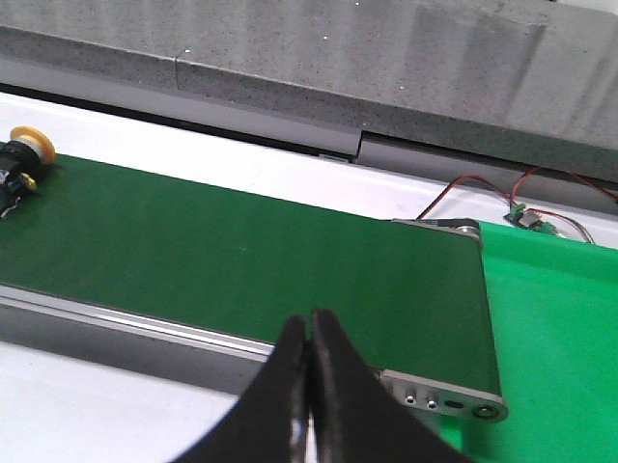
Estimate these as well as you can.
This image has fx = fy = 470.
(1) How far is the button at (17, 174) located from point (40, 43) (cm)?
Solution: 25.3 cm
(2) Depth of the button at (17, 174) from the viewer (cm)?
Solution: 37.5 cm
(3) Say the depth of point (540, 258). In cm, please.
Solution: 47.7 cm
